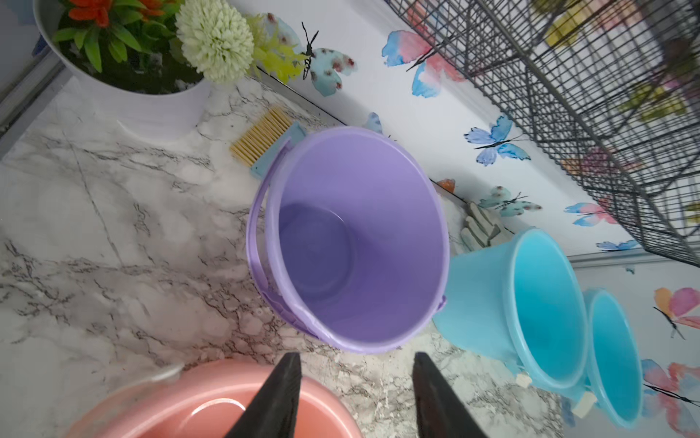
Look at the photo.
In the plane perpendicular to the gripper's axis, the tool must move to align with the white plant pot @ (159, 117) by 8.0 inches left and 2.5 inches up.
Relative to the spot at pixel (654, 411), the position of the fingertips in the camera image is higher.
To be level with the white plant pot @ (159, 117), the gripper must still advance 8.4 inches.
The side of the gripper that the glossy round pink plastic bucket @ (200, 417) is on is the left.
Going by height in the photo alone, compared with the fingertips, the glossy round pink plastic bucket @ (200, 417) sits lower.
